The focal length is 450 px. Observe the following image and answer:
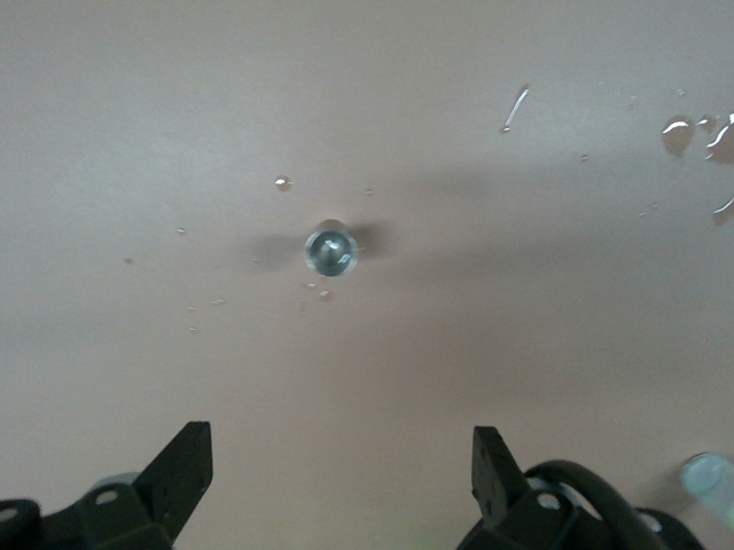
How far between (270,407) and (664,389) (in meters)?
0.562

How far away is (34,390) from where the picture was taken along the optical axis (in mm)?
564

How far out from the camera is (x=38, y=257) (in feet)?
1.725

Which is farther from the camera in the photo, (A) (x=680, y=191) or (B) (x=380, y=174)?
(A) (x=680, y=191)

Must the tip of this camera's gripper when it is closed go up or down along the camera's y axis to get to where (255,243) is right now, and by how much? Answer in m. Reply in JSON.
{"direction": "up", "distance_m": 0.107}

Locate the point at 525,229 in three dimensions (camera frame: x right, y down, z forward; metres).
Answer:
(0.198, -0.064, 0.565)

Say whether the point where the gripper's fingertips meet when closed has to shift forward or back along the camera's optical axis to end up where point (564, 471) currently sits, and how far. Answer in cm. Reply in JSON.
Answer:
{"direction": "back", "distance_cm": 2.4}

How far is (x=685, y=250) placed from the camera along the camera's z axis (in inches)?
23.18

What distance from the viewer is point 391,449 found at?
2.050 feet

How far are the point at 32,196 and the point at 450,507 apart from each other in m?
0.685

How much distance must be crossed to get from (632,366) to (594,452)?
0.142m

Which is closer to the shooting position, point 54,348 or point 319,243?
point 319,243

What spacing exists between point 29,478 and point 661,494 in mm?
913

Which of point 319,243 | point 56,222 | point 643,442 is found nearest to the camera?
point 319,243

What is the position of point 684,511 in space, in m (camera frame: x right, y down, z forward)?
(0.491, 0.363, 0.692)

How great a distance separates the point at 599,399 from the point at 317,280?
1.432ft

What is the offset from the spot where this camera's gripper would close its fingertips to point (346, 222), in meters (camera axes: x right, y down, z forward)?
(-0.019, -0.132, 0.381)

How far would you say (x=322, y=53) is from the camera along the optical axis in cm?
49.7

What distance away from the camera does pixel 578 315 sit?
1.965 ft

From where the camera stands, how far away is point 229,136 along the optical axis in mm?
511

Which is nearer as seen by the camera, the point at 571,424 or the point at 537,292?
the point at 537,292

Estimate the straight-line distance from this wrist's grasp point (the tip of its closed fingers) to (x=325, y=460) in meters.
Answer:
0.497

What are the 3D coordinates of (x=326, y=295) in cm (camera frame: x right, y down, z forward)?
(-5.6, 1.9, 56.4)

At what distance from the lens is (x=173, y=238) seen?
1.748 ft

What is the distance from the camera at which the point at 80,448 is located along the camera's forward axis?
0.587 meters

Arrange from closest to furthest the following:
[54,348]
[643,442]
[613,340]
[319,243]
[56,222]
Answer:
[319,243], [56,222], [54,348], [613,340], [643,442]

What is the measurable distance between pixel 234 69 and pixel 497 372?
502 mm
